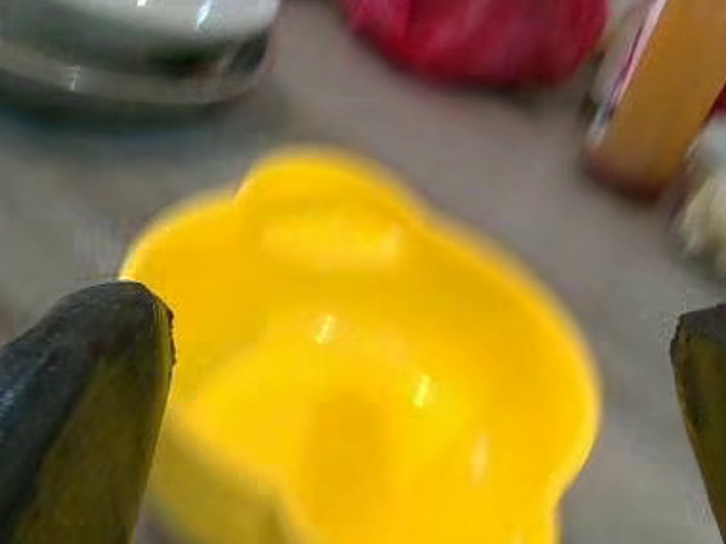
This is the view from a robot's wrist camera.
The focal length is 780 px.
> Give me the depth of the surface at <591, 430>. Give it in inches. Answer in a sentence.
The camera sees the surface at <591, 430> at a depth of 6.6 in.
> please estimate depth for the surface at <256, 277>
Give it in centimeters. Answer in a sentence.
The estimated depth of the surface at <256, 277> from the camera is 20.8 cm.
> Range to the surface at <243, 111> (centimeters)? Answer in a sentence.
The surface at <243, 111> is at a depth of 35.5 cm.
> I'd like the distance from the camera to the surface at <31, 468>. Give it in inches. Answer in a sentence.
The distance from the camera to the surface at <31, 468> is 2.4 in.
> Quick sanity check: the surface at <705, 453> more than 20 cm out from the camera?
no
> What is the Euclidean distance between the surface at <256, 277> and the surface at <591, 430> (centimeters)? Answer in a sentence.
The vector from the surface at <256, 277> to the surface at <591, 430> has a length of 9.4 cm.
